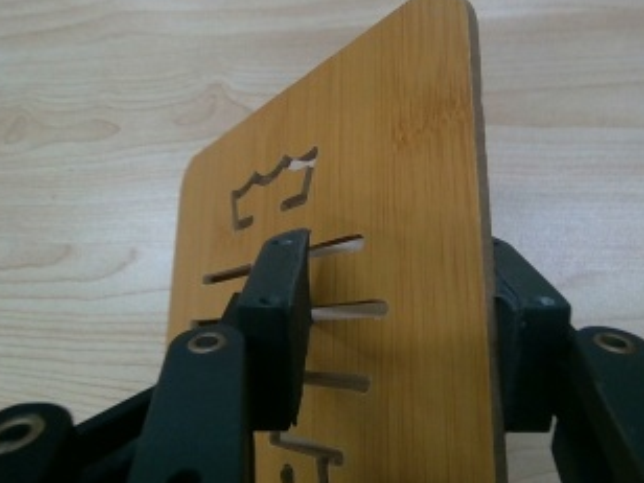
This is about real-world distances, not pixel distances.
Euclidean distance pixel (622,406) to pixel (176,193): 17.9 centimeters.
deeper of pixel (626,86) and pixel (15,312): Pixel (15,312).
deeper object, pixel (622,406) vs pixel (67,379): Pixel (67,379).
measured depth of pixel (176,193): 19.7 centimeters.
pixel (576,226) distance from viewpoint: 15.3 centimeters.
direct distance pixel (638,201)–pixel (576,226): 2.2 centimeters.
